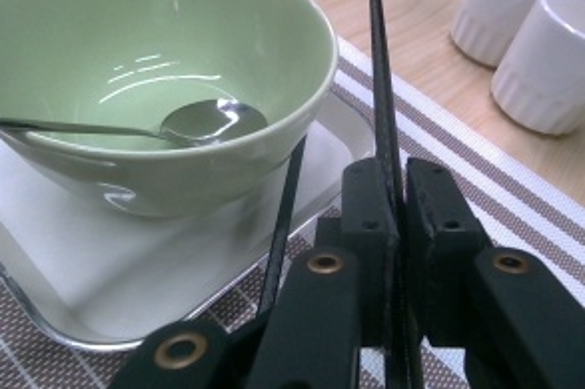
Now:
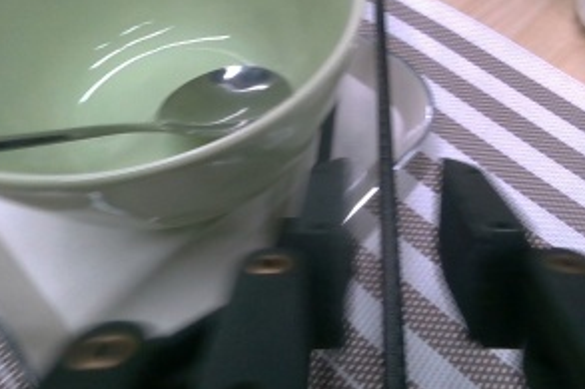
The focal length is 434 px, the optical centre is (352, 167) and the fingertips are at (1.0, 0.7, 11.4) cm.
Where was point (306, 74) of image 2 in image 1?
[286, 109]
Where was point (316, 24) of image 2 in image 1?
[296, 74]
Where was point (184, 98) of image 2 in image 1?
[182, 117]
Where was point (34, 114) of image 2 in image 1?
[62, 109]
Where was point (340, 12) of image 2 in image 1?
[318, 66]
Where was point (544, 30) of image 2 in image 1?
[466, 101]
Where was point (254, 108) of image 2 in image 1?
[238, 133]
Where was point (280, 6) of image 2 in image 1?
[267, 58]
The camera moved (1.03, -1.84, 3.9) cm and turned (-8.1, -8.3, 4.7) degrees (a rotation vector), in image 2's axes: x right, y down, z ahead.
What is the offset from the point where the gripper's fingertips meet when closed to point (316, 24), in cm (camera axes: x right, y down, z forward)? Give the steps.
Match in image 1: (296, 74)
Lens distortion: small
With the camera's turn undone = (296, 74) rotated by (8.1, 8.3, -4.7) degrees = (348, 11)
Shift in x = 348 - 316 = 32 px
Pixels from centre = 348 - 352 = -4 px
Depth = (focal length * move right - pixels from centre * move ahead) / shift = (434 * 1.03 - (-4) * 3.9) / 32 = (447.02 - (-15.6)) / 32 = 462.62 / 32 = 14.5 cm
Right of the camera = (x - centre x) * depth / focal length = (316 - 352) * 14.5 / 434 = -1.2 cm
Down from the camera = (y - centre y) * depth / focal length = (24 - 167) * 14.5 / 434 = -4.8 cm
From the fingertips = (right, down, depth) - fingertips = (-1.2, -4.8, 14.5) - (1.0, 0.7, 11.4) = (-2.2, -5.5, 3.1) cm
Between the fingers? no
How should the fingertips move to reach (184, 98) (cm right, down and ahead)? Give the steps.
Match in image 1: (182, 117)
Lens distortion: small
With the camera's turn undone = (182, 117) rotated by (8.1, 8.3, -4.7) degrees = (242, 69)
Shift in x = 242 - 184 = 58 px
Pixels from centre = 242 - 352 = -110 px
Depth = (focal length * move right - pixels from centre * move ahead) / shift = (434 * 1.03 - (-110) * 3.9) / 58 = (447.02 - (-429)) / 58 = 876.02 / 58 = 15.1 cm
Right of the camera = (x - centre x) * depth / focal length = (184 - 352) * 15.1 / 434 = -5.8 cm
Down from the camera = (y - centre y) * depth / focal length = (98 - 167) * 15.1 / 434 = -2.4 cm
From the fingertips = (right, down, depth) - fingertips = (-5.8, -2.4, 15.1) - (1.0, 0.7, 11.4) = (-6.8, -3.1, 3.7) cm
Between the fingers? no
